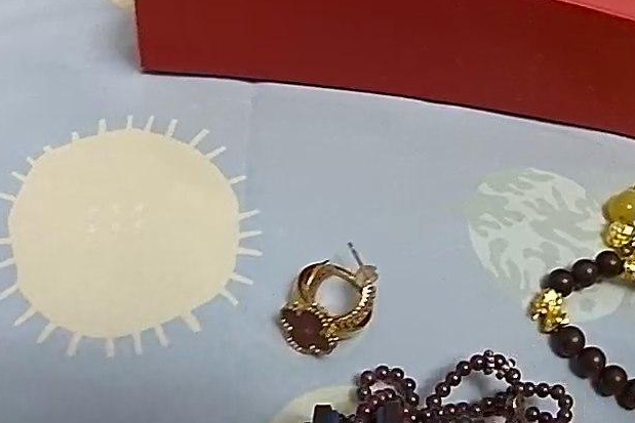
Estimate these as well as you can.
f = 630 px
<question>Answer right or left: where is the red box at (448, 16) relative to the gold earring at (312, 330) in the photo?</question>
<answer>right</answer>
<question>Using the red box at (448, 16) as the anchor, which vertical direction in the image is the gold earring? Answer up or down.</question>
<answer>down</answer>
